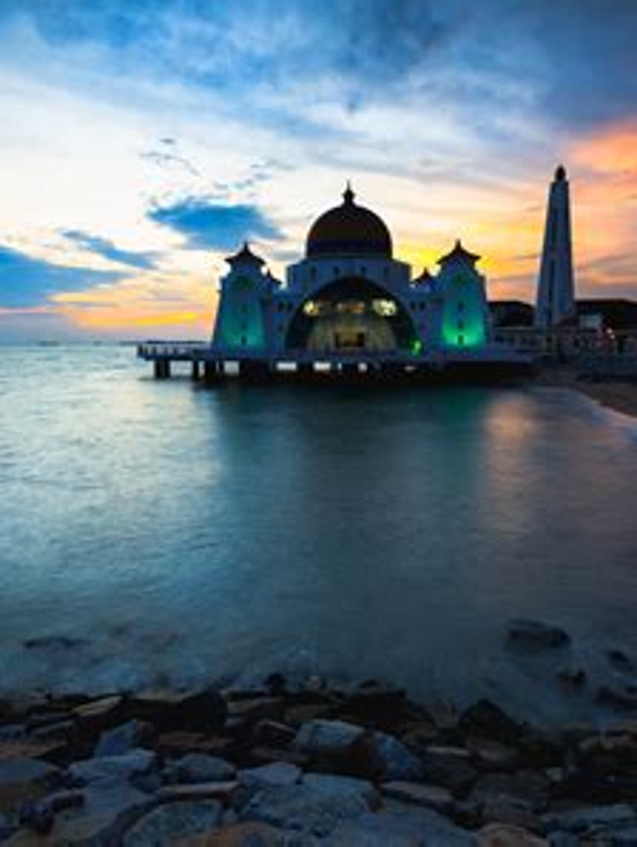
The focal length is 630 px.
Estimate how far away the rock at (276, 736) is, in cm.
444.1
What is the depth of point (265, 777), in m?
3.678
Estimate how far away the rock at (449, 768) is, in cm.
394.3
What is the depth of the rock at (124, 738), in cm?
429.3
